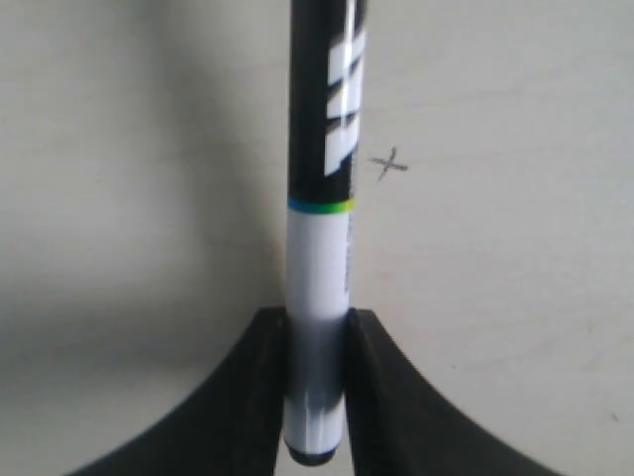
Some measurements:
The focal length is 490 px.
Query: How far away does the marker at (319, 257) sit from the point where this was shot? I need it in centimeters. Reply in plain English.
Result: 9.7 centimeters.
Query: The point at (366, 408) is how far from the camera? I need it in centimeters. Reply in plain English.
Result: The point at (366, 408) sits about 8.5 centimeters away.
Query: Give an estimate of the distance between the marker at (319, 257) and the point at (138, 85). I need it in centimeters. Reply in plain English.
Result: That's roughly 5.8 centimeters.
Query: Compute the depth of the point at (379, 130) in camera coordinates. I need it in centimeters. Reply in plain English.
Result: Roughly 12.0 centimeters.
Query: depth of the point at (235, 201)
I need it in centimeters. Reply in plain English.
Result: Approximately 12.0 centimeters.
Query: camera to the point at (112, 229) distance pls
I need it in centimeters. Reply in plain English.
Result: I'd estimate 11.9 centimeters.
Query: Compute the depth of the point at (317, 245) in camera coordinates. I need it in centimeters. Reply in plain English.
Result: Somewhere near 9.6 centimeters.
